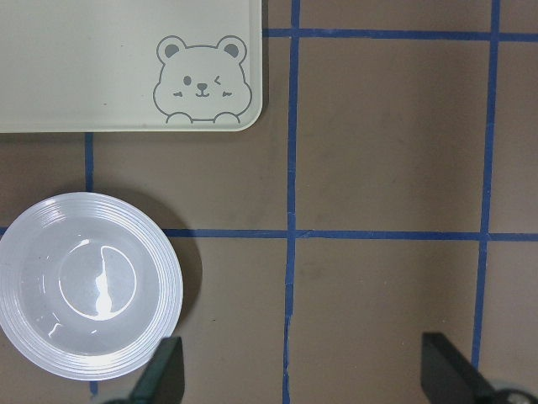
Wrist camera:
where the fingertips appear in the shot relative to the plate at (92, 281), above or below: below
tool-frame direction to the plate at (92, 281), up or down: down
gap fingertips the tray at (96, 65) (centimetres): 43
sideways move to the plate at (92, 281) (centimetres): 23 to the left
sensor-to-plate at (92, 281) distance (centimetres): 48
